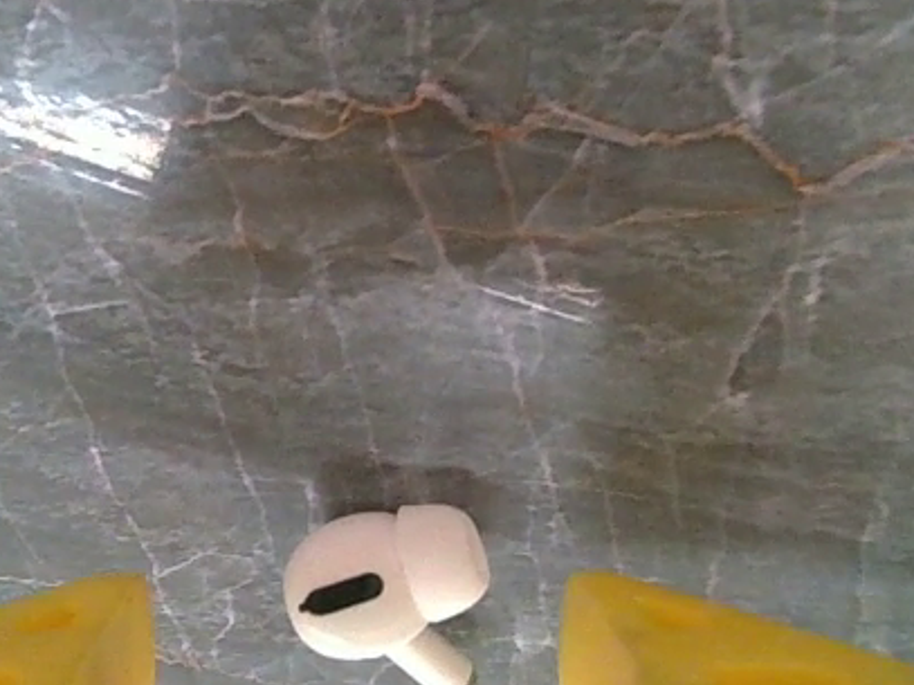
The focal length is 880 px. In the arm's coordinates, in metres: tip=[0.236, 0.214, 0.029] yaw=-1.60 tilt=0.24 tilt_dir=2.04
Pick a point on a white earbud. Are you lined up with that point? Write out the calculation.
White earbud: at (376, 576)
Where the gripper would land: (357, 606)
Error right in the picture: about 0.002 m
Error up in the picture: about 0.002 m
Picture right, in the arm's axes = (cos(yaw), sin(yaw)) = (cos(-1.60), sin(-1.60)) = (-0.029, -1.000)
Picture up, in the arm's axes = (-sin(yaw), cos(yaw)) = (1.000, -0.029)
Move = error right * picture right + error up * picture up = 0.002 * (-0.029, -1.000) + 0.002 * (1.000, -0.029) = (0.002, -0.002) m
Goal = tip + move = (0.236, 0.214) + (0.002, -0.002) = (0.238, 0.212) m
Distance to move = sqrt(0.002^2 + (-0.002)^2) = 0.003 m
Lined up (within 0.02 m)? 0.003 < 0.02, so yes
